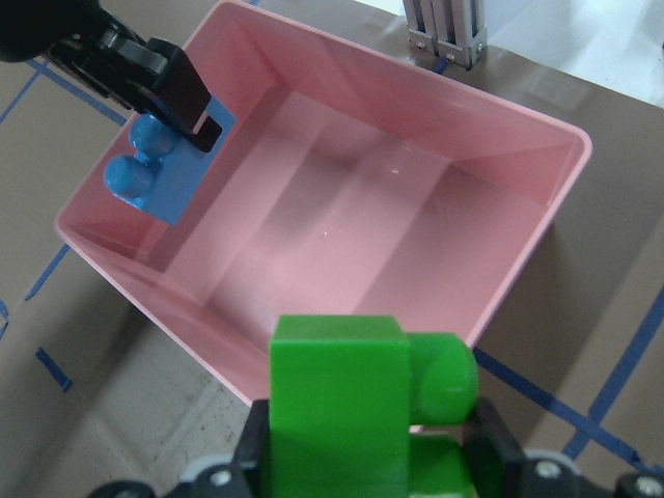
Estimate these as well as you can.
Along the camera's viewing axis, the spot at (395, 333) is 14 centimeters out.
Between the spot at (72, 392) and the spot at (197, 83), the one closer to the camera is the spot at (197, 83).
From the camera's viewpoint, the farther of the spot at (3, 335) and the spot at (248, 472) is the spot at (3, 335).
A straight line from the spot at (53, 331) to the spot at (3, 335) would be 7 centimeters long.
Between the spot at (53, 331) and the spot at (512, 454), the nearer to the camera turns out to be the spot at (512, 454).
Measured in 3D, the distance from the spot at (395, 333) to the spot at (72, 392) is 43 centimeters.
